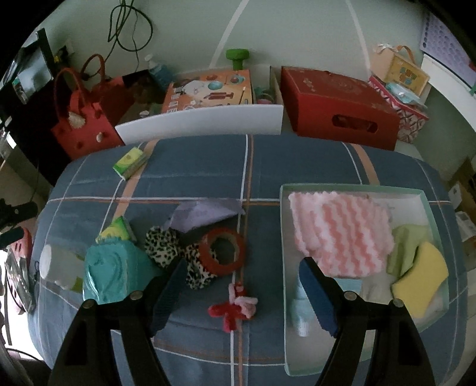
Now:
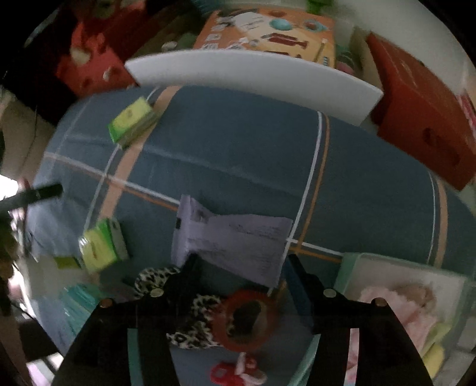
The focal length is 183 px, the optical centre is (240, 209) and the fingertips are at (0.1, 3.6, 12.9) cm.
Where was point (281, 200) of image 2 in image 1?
[230, 181]
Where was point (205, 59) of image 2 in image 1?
[171, 119]
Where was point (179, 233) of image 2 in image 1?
[172, 215]
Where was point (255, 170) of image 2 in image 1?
[212, 170]
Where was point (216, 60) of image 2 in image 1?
[178, 119]
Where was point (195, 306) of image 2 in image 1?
[188, 251]
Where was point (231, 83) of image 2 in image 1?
[190, 131]
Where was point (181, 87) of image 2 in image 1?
[159, 140]
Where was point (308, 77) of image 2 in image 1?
[235, 115]
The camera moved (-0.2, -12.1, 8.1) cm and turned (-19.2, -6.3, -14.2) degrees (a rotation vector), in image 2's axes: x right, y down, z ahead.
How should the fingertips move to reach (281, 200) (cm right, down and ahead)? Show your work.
In image 1: (230, 181)
Lens distortion: small
Without the rotation = (230, 181) rotated by (19.2, 6.3, 14.2) degrees = (266, 113)
Parallax in y = 113 - 200 = -87 px
Pixels from centre = 113 - 209 = -96 px
Depth = (focal length * move down - pixels from centre * move ahead) / parallax = (183 * (-12.1) - (-96) * 8.1) / (-87) = (-2214.3 - (-777.6)) / (-87) = -1436.7 / (-87) = 16.5 cm
Right of the camera = (x - centre x) * depth / focal length = (281 - 240) * 16.5 / 183 = 3.7 cm
Down from the camera = (y - centre y) * depth / focal length = (200 - 209) * 16.5 / 183 = -0.8 cm
Offset = (right, down, depth) - fingertips = (3.7, -0.8, 16.5) - (0.1, 3.6, 12.9) = (3.6, -4.4, 3.6) cm
Between the fingers? no
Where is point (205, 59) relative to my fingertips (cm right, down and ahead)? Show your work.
In image 1: (171, 119)
Lens distortion: too large to triangulate
Depth ≈ 18.6 cm
Right of the camera ≈ -4.9 cm
Down from the camera ≈ -20.6 cm
Offset = (right, down, depth) - fingertips = (-4.9, -20.6, 18.6) - (0.1, 3.6, 12.9) = (-5.0, -24.2, 5.7) cm
Between the fingers? no
